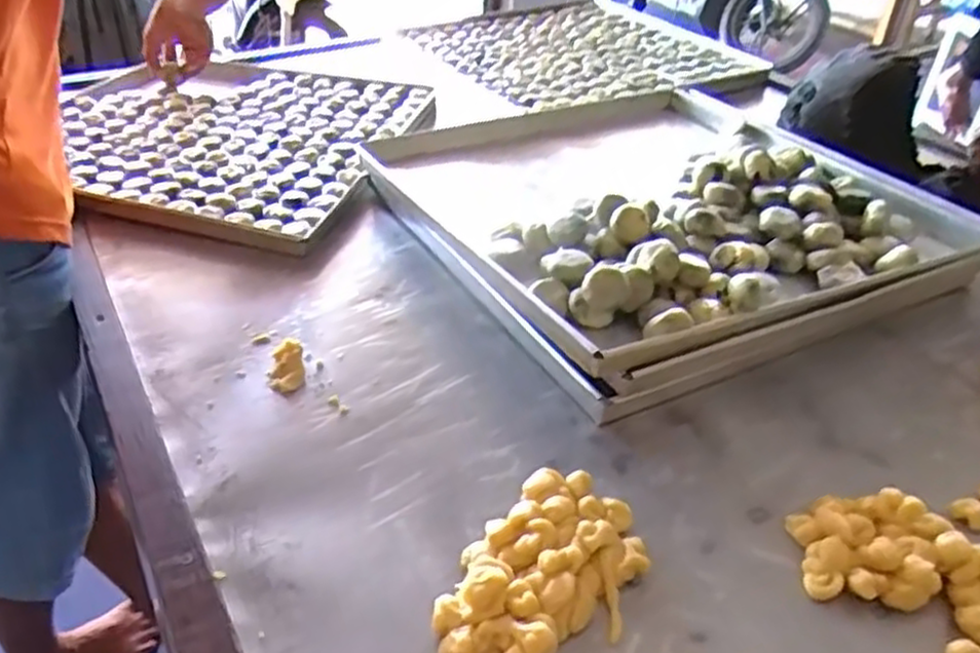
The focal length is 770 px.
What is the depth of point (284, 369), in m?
0.701
